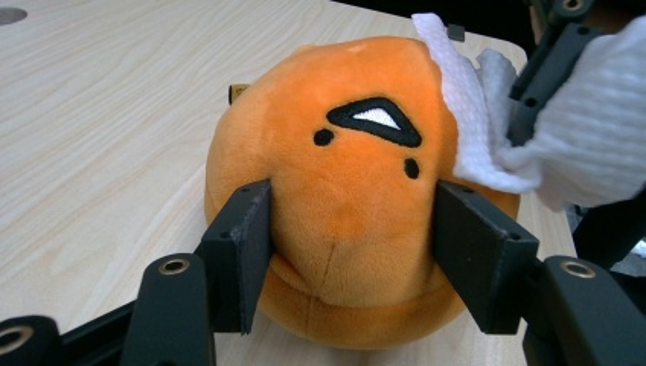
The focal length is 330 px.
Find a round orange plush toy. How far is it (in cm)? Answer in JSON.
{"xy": [340, 128], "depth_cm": 9.0}
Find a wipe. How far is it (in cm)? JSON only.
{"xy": [579, 163], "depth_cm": 8.9}
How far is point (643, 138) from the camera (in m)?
0.080
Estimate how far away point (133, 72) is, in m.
0.273
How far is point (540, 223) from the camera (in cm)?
20.5
